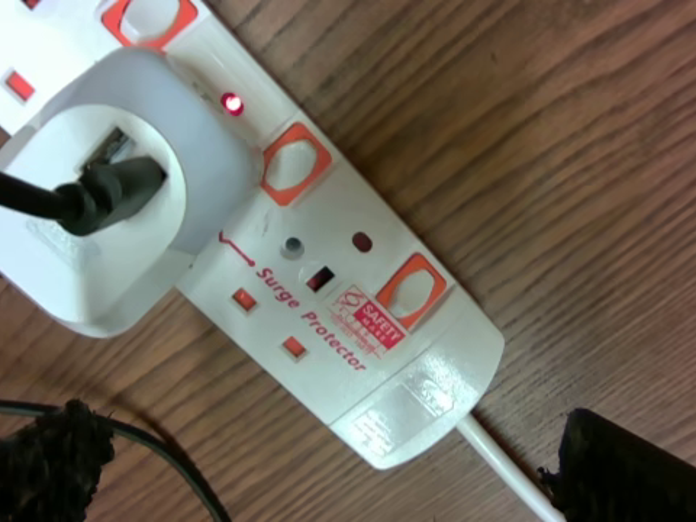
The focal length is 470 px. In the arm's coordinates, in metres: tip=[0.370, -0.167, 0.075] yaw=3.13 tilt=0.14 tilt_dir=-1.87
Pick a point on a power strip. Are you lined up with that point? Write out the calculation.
Power strip: at (318, 282)
Going straight down, the gripper lands at: (328, 318)
Offset right in the picture: about -0.003 m
Offset up in the picture: about 0.012 m
Picture right, in the arm's axes = (cos(yaw), sin(yaw)) = (cos(3.13), sin(3.13)) = (-1.000, 0.012)
Picture up, in the arm's axes = (-sin(yaw), cos(yaw)) = (-0.012, -1.000)
Move = offset right * picture right + offset up * picture up = -0.003 * (-1.000, 0.012) + 0.012 * (-0.012, -1.000) = (0.003, -0.012) m
New position = tip + move = (0.370, -0.167) + (0.003, -0.012) = (0.373, -0.179) m
Length of the move = sqrt(0.003^2 + (-0.012)^2) = 0.012 m
Lined up (within 0.02 m)? 0.012 < 0.02, so yes
